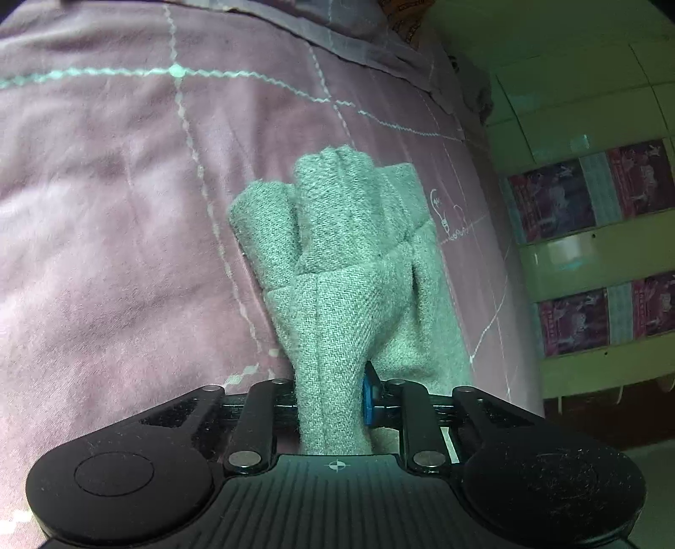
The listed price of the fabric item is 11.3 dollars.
<question>The spot at (505, 380) vs the spot at (306, 411): how much deeper into the scene is the first?</question>
<answer>roughly 31.0 cm</answer>
<question>Which is the far one, the spot at (468, 199) or the spot at (532, 102)?</question>
<answer>the spot at (532, 102)</answer>
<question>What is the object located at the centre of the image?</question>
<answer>A folded grey-green cloth item</answer>
<question>Work out how much farther the spot at (565, 406) lies from the camera than the point at pixel (338, 270) does.</question>
<answer>roughly 191.3 cm</answer>
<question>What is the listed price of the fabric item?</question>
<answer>The listed price of the fabric item is 11.3 dollars.</answer>
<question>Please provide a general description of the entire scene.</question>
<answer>A black gripper at the bottom of the view is holding a bunched grey-green piece of fabric above a pinkish cloth surface with pale stitched lines. On the right, a yellow-green tiled surface with dark reddish patterned panels is visible.</answer>
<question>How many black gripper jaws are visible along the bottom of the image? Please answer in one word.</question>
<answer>Two</answer>
